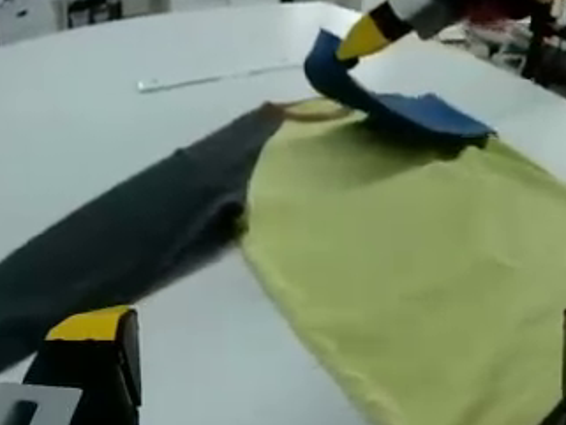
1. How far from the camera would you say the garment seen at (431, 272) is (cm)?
25.9
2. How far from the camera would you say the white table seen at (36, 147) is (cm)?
39.2
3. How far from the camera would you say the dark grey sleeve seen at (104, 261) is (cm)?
26.3
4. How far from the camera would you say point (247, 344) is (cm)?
21.9
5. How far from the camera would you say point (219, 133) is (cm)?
41.5
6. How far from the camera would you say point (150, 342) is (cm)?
21.6
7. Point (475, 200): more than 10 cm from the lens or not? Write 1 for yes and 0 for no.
1
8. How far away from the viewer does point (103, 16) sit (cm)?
382.5
